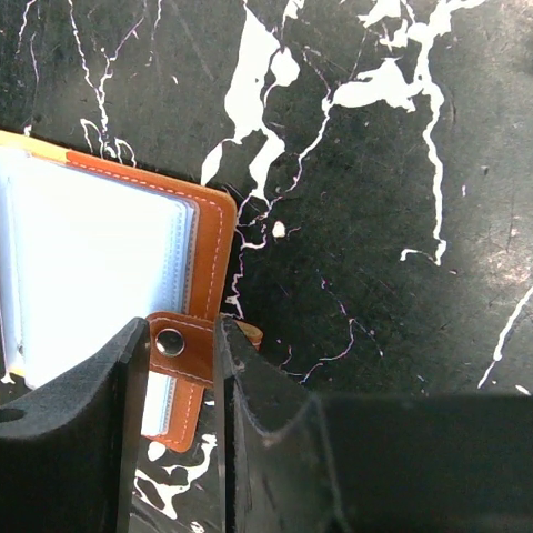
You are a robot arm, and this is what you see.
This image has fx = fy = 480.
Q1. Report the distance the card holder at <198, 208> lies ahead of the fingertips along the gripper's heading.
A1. 0.022 m.

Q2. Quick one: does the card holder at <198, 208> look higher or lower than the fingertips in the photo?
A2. Higher.

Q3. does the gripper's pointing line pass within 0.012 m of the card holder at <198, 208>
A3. No.

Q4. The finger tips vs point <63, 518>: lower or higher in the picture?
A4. Higher.

